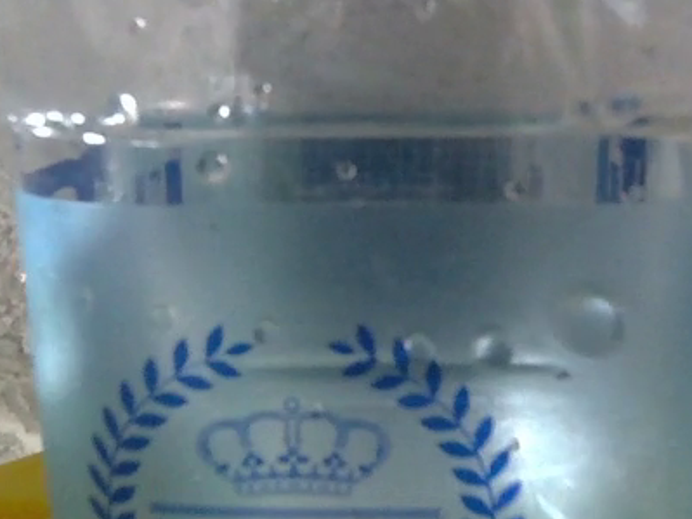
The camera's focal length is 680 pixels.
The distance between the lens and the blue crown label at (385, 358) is 5.4 cm.
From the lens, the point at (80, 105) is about 8.9 cm away.
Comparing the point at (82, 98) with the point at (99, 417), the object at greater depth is the point at (82, 98).
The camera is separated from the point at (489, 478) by 5.5 cm.
